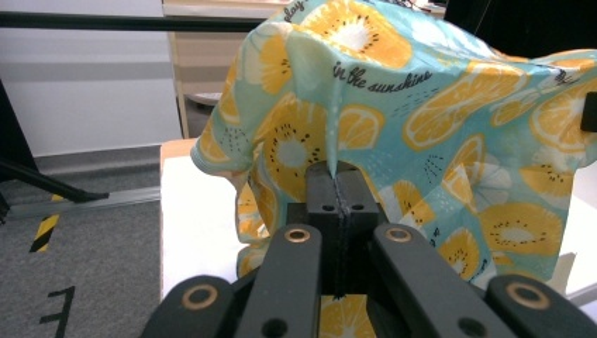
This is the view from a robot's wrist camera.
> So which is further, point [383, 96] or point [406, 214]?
point [406, 214]
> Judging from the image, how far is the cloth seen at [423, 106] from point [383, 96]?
2.5 centimetres
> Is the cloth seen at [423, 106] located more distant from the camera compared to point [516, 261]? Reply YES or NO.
NO
